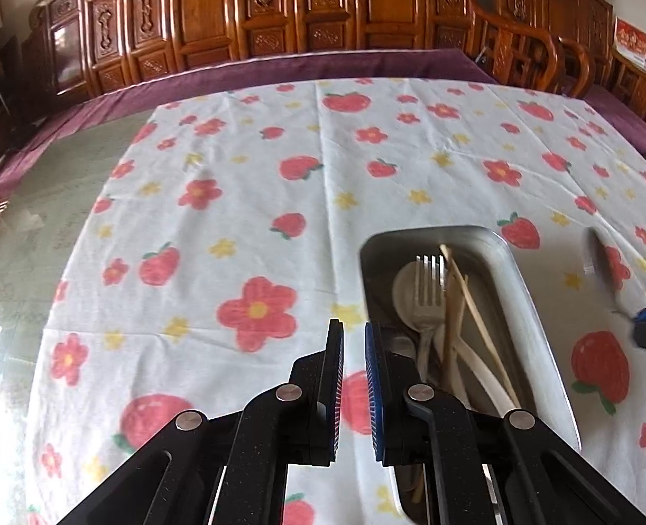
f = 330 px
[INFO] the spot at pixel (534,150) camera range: 40.3 cm.
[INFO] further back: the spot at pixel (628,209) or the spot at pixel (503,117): The spot at pixel (503,117).
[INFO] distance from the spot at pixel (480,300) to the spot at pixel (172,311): 27.9 cm.
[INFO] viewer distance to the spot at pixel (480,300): 26.1 cm.
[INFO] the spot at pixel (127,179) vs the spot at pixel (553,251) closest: The spot at pixel (553,251).
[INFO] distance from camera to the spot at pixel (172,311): 27.7 cm.
